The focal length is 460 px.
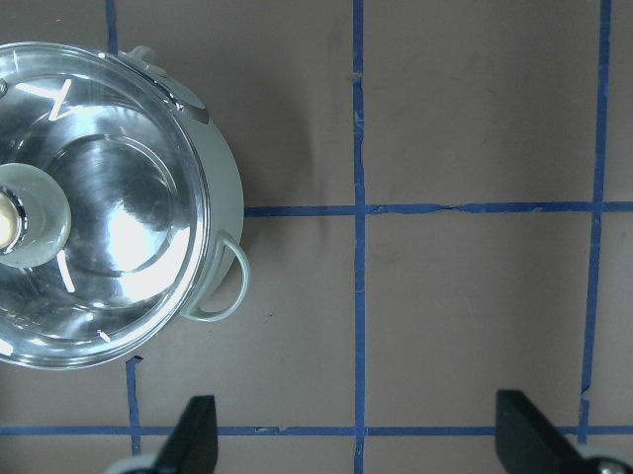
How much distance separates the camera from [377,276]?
470 mm

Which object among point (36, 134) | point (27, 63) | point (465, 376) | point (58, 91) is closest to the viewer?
point (27, 63)

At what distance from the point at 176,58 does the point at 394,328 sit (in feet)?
1.146

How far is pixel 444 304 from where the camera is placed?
0.472 meters

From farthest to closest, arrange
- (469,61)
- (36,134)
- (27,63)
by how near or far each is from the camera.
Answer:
1. (469,61)
2. (36,134)
3. (27,63)

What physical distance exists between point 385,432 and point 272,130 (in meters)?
0.338

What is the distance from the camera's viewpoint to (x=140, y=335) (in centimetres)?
34.8

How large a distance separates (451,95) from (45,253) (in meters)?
0.373

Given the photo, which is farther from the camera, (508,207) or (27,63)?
(508,207)

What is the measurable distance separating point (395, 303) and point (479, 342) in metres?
0.097

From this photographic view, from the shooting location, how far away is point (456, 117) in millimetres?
449

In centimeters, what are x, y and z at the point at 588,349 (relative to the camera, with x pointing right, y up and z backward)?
(27.7, -12.0, -47.3)

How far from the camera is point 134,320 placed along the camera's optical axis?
36.4 cm

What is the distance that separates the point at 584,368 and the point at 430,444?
0.179 m

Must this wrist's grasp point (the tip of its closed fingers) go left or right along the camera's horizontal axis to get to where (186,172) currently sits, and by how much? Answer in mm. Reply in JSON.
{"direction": "left", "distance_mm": 111}

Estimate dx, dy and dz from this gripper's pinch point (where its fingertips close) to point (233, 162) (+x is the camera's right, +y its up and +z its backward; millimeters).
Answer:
(-92, 126, -260)

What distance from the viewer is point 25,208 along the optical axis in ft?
0.924

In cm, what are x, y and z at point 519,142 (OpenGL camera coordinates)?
(19.4, 9.0, -45.0)

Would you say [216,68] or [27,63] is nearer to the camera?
[27,63]

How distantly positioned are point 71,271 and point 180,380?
0.164 m

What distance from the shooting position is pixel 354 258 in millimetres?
469

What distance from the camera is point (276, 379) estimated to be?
1.595 ft

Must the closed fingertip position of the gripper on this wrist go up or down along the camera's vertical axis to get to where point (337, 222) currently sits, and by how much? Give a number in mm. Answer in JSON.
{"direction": "up", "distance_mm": 72}

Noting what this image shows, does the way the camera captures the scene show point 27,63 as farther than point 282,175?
No

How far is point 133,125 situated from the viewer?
1.294 ft

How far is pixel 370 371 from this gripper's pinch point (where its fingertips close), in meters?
0.336

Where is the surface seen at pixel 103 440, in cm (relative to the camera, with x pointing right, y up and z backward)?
(-24.0, -22.8, -50.0)
